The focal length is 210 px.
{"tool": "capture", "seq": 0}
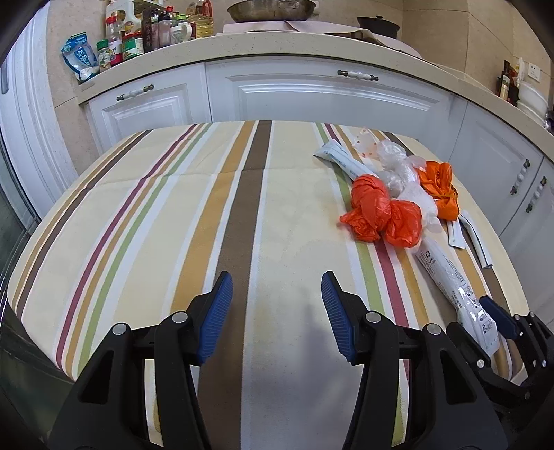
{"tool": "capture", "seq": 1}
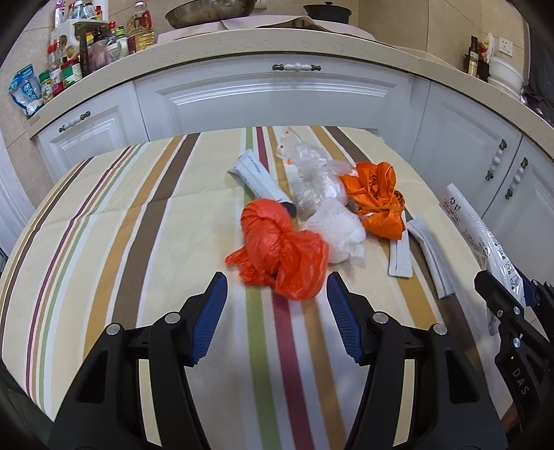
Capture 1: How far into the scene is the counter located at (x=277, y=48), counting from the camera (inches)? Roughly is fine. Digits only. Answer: 14
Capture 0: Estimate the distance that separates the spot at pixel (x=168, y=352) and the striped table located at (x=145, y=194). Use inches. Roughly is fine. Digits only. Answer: 10
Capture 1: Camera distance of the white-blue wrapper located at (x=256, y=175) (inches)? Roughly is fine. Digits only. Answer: 9
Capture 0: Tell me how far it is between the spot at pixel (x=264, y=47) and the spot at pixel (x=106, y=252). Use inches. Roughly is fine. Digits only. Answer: 20
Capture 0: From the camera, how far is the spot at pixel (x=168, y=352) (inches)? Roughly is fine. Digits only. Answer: 2
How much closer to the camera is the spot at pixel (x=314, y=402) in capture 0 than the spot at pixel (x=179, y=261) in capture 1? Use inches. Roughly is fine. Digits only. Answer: 3
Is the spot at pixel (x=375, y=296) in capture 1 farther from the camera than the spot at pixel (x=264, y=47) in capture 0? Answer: no
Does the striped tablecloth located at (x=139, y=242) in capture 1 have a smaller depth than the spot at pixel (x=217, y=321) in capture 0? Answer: no
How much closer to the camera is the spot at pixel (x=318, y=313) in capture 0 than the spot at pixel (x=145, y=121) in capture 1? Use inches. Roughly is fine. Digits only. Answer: 11
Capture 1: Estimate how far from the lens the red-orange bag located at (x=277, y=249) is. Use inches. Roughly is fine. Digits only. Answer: 6
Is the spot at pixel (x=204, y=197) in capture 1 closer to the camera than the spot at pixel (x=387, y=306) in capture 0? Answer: no
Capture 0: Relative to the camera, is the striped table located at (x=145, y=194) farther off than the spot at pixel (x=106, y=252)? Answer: yes
